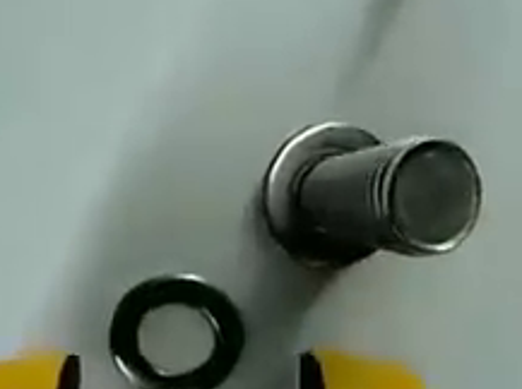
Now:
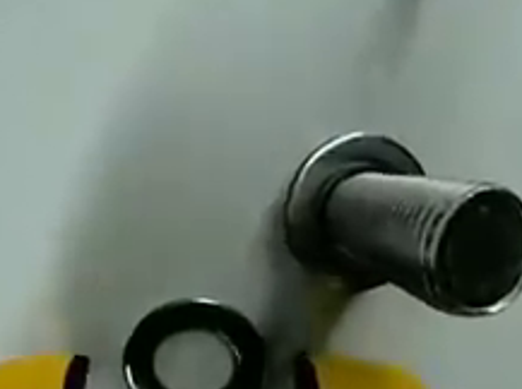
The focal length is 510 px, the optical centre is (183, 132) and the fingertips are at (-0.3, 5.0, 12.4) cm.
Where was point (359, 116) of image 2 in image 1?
[335, 113]
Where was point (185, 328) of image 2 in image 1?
[167, 303]
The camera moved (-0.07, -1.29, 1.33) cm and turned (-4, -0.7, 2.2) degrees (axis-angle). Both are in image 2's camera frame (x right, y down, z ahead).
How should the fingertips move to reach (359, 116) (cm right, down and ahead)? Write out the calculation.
Match in image 1: (335, 113)
Lens distortion: small
With the camera's turn undone = (335, 113) rotated by (4, 0.7, -2.2) degrees = (341, 71)
Shift in y = 71 - 116 = -45 px
Pixels from centre = 71 - 132 = -61 px
Depth = (focal length * move down - pixels from centre * move ahead) / shift = (510 * (-1.29) - (-61) * 1.33) / (-45) = (-657.9 - (-81.13)) / (-45) = -576.77 / (-45) = 12.8 cm
Right of the camera ~ 4.6 cm
Down from the camera ~ -0.4 cm
Offset = (right, down, depth) - fingertips = (4.6, -0.4, 12.8) - (-0.3, 5.0, 12.4) = (4.9, -5.4, 0.4) cm
Would closing now pinch that exact spot? no
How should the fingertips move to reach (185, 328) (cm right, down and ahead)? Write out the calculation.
Match in image 1: (167, 303)
Lens distortion: small
With the camera's turn undone = (167, 303) rotated by (4, 0.7, -2.2) degrees = (179, 265)
Shift in y = 265 - 328 = -63 px
Pixels from centre = 265 - 132 = 133 px
Depth = (focal length * move down - pixels from centre * move ahead) / shift = (510 * (-1.29) - 133 * 1.33) / (-63) = (-657.9 - 176.89) / (-63) = -834.79 / (-63) = 13.3 cm
Right of the camera ~ 0.1 cm
Down from the camera ~ 5.4 cm
Offset = (right, down, depth) - fingertips = (0.1, 5.4, 13.3) - (-0.3, 5.0, 12.4) = (0.4, 0.4, 0.9) cm
Would closing now pinch that exact spot? maybe
